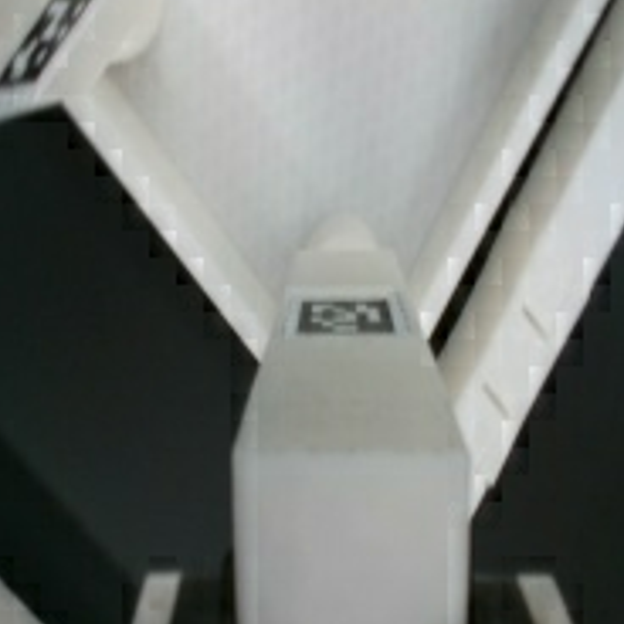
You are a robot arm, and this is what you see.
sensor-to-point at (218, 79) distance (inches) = 8
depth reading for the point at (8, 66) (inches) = 4
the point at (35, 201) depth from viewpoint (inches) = 8
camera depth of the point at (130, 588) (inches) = 9
